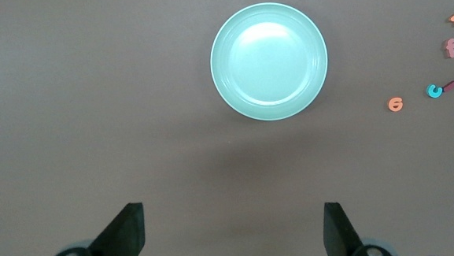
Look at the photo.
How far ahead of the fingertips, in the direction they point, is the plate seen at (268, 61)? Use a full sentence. Along where the gripper points, the separation between its tips and the plate seen at (268, 61) is 374 millimetres.
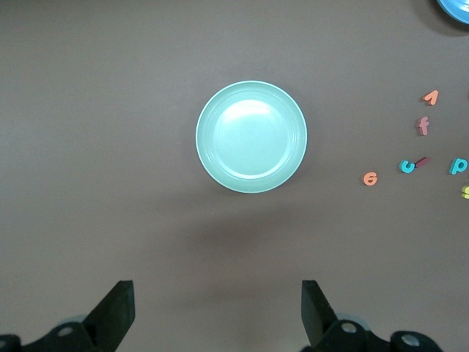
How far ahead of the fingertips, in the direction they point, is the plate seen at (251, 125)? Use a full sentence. Along where the gripper points, the separation between its tips and the plate seen at (251, 125) is 364 millimetres.
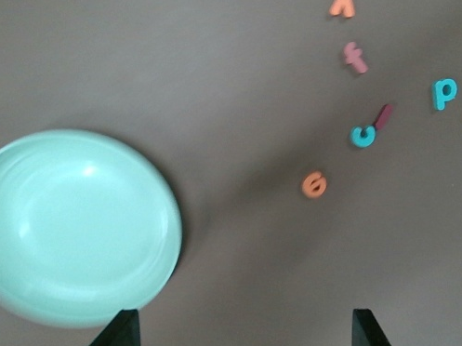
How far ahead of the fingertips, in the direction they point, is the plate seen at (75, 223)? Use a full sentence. Along where the gripper points, the separation between its tips and the plate seen at (75, 223) is 197 millimetres.
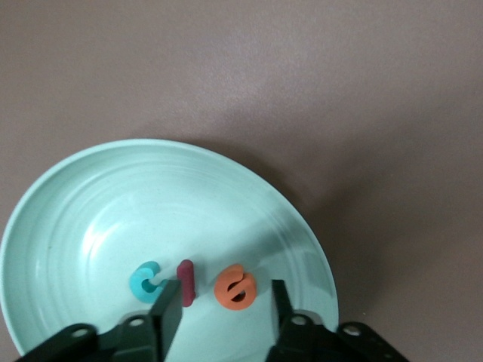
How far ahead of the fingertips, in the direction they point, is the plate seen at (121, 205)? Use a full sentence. Along where the gripper points, the separation between its tips and the plate seen at (121, 205) is 12 millimetres.
